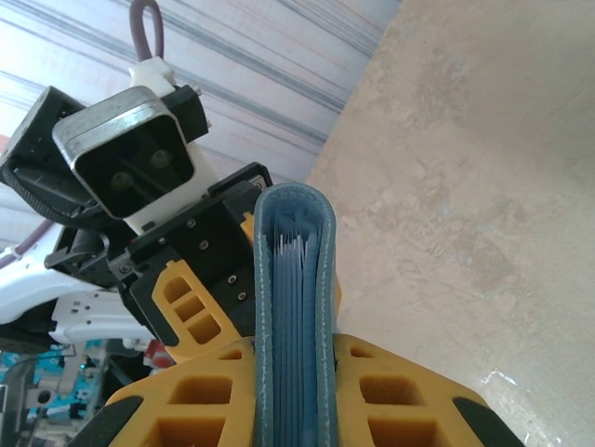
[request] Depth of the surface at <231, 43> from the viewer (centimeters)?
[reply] 61.8 centimeters.
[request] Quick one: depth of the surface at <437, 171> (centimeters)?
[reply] 41.8 centimeters.
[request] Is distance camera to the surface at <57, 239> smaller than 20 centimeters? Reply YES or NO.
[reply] NO.
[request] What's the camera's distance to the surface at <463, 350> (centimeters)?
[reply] 33.0 centimeters.
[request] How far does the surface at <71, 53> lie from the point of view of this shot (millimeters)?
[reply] 562 millimeters.
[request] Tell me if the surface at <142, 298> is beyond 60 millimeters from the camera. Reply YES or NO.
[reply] YES.
